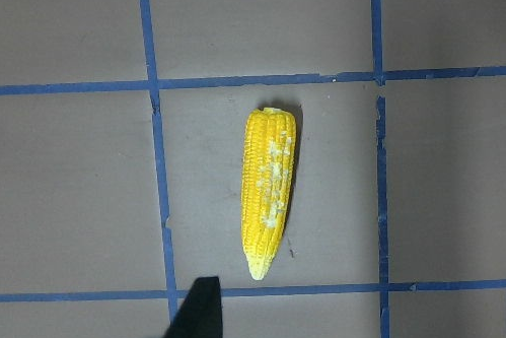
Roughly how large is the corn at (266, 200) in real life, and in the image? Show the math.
True span ≈ 18.6 cm
Endpoints: (261, 280), (272, 107)
Span in pixels = √((272 - 261)² + (280 - 107)²) = 173 px
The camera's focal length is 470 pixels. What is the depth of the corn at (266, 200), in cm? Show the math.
Depth = focal length × true span / span in pixels = 470 × 18.6 / 173 = 50.5 cm
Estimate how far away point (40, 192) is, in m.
0.519
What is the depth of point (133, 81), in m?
0.500
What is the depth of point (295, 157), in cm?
51.2
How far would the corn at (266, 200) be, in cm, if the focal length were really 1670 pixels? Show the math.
Depth = focal length × true span / span in pixels = 1670 × 18.6 / 173 = 179.5 cm
